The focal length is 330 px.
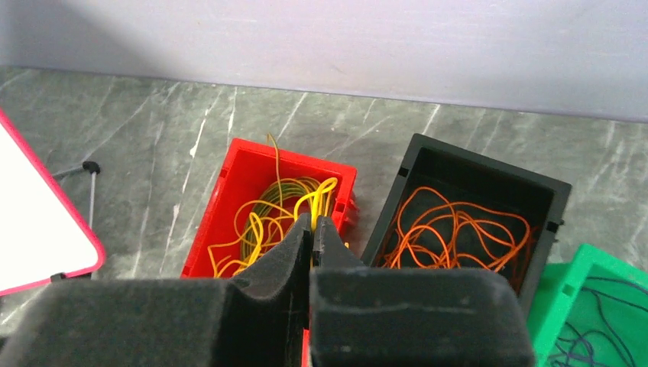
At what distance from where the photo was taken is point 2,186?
1.007ft

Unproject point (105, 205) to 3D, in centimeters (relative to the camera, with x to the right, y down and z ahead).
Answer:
(-27.9, 2.9, 40.9)

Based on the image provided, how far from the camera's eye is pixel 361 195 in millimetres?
346

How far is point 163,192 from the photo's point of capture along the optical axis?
0.396 metres

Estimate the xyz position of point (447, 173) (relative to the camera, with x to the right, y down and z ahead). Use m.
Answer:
(0.103, -0.007, 0.291)

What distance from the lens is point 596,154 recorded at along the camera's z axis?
1.016ft

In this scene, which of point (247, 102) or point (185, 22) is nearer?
point (185, 22)

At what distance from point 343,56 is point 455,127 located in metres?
0.136

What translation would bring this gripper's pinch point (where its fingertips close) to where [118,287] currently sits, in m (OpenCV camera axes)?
(-0.016, -0.008, -0.116)

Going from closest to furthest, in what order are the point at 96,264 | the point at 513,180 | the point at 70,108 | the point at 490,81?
the point at 513,180, the point at 490,81, the point at 96,264, the point at 70,108

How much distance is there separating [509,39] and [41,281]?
0.509 meters

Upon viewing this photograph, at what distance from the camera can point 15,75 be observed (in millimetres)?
498

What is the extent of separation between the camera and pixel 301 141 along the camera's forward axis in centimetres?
37.5

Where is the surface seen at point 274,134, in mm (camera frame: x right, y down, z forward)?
(-64, -55, 384)

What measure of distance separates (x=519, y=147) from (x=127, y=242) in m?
0.445

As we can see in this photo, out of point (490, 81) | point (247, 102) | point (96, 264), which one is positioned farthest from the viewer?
point (247, 102)

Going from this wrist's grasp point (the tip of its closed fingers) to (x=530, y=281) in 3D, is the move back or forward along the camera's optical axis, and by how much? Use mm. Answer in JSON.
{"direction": "forward", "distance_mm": 77}

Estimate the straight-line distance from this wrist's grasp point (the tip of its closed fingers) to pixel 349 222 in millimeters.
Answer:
170

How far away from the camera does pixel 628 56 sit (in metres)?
0.243

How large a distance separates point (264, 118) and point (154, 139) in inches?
5.82

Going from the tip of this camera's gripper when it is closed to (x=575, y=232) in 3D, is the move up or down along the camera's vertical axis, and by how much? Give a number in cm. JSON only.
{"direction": "down", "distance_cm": 2.7}

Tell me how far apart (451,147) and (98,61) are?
0.457 metres

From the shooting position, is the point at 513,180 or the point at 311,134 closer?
the point at 513,180

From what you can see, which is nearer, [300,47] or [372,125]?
[300,47]

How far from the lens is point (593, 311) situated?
0.277 metres

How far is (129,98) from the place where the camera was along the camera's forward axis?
0.442m

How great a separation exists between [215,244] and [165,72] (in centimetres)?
25.5
